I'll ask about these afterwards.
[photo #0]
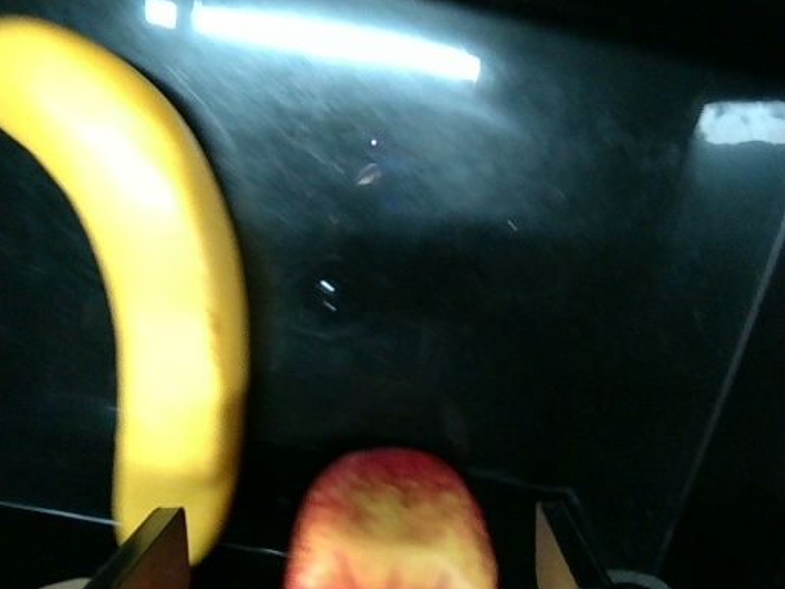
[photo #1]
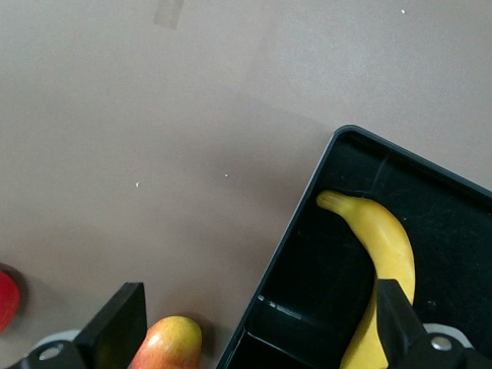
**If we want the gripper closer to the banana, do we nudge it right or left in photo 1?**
Right.

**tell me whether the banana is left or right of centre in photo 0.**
Left.

